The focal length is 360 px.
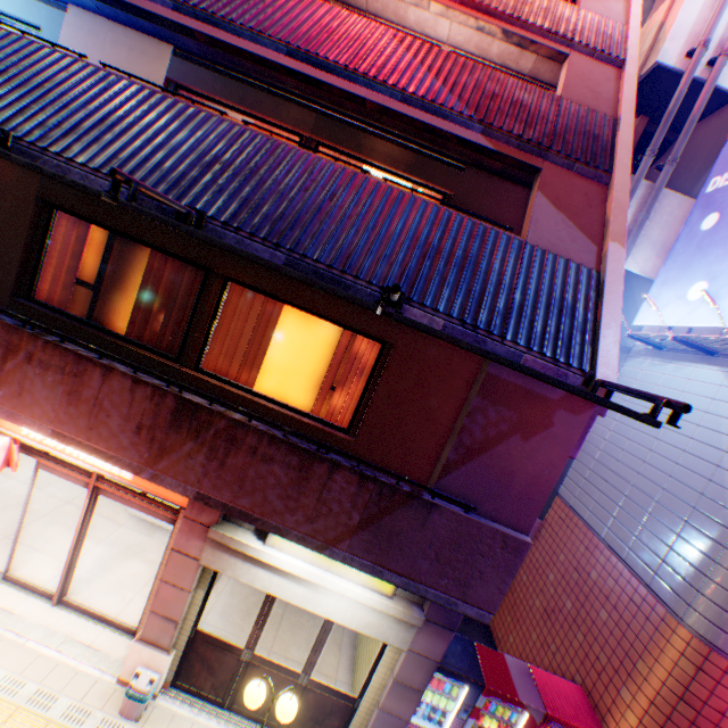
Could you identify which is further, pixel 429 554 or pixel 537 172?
pixel 537 172

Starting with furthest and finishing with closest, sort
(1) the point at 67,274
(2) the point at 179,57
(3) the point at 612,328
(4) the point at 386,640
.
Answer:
(2) the point at 179,57 → (1) the point at 67,274 → (4) the point at 386,640 → (3) the point at 612,328

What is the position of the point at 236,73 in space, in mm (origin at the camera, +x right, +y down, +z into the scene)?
(-2453, -5570, 6977)

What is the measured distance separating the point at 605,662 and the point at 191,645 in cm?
751

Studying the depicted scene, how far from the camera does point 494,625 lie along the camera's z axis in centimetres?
1054

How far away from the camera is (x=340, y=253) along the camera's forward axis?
4363 millimetres

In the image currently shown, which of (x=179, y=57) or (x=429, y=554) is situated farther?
(x=179, y=57)

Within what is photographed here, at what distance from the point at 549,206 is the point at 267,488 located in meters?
5.58

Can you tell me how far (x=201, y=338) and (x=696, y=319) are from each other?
8.85 m

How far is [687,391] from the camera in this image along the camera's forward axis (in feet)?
24.4

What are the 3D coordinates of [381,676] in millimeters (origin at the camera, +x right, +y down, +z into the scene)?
(284, 5036, 5871)

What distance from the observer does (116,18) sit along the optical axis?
6.84 metres

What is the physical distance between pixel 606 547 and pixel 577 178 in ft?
24.5

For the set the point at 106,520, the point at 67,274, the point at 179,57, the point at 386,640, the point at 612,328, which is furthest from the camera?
the point at 106,520

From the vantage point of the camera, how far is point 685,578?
6.06 meters

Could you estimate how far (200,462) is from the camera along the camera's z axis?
4.51m

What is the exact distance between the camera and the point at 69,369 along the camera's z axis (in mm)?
4480

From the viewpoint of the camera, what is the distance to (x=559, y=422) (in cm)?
428

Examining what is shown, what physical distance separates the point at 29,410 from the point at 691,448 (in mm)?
10701

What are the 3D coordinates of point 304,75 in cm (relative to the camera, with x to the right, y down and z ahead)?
(-95, -459, 579)

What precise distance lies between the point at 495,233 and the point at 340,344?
2773 mm

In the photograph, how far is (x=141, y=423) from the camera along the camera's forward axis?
4504mm

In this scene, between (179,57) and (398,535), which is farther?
(179,57)
